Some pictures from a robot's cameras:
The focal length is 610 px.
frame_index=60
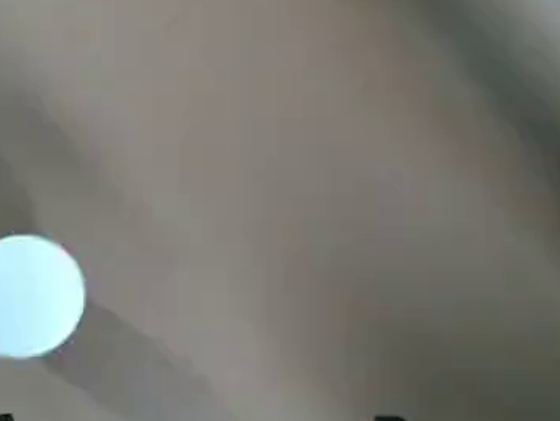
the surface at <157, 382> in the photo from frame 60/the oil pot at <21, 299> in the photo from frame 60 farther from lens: surface at <157, 382> in the photo from frame 60
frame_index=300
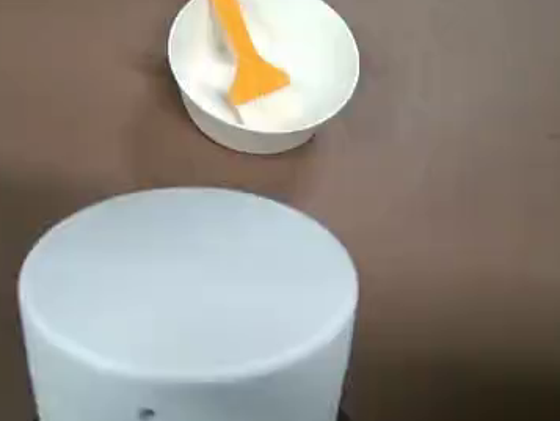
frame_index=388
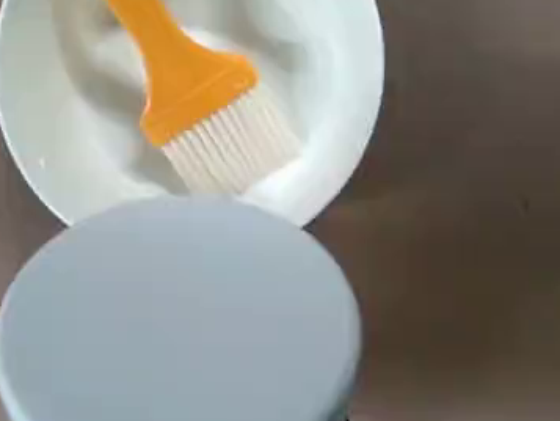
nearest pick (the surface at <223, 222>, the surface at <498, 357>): surface at <223, 222>
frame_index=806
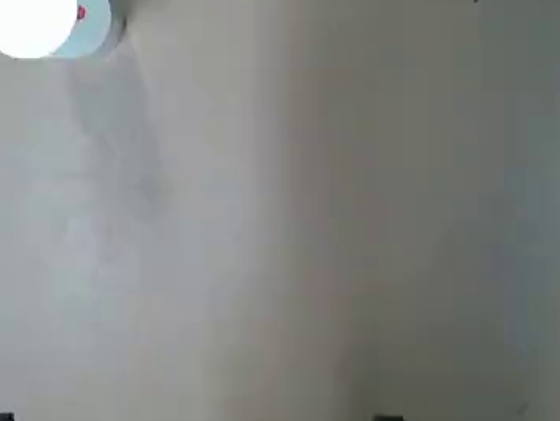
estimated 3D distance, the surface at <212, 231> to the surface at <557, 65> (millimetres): 330
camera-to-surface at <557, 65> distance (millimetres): 542
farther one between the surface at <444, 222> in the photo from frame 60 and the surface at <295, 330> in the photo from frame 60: surface at <444, 222> in the photo from frame 60
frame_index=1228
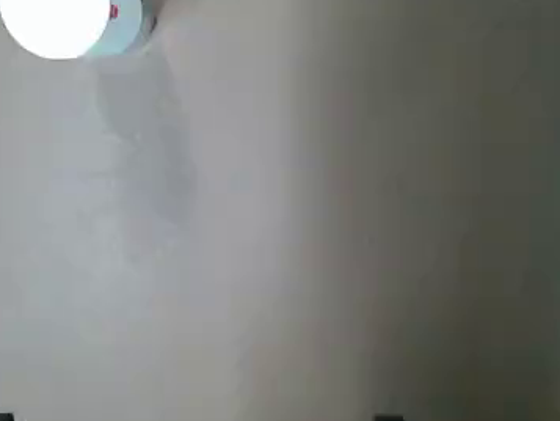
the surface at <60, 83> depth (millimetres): 493
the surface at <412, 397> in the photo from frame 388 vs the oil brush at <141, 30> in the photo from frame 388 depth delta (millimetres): 43
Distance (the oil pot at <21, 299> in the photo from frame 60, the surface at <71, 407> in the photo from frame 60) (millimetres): 199
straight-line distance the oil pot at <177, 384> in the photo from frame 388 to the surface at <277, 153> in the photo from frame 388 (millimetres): 139
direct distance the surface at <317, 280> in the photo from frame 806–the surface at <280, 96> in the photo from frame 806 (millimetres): 171
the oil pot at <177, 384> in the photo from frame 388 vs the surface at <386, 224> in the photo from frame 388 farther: surface at <386, 224> in the photo from frame 388
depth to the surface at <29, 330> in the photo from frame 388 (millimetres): 89
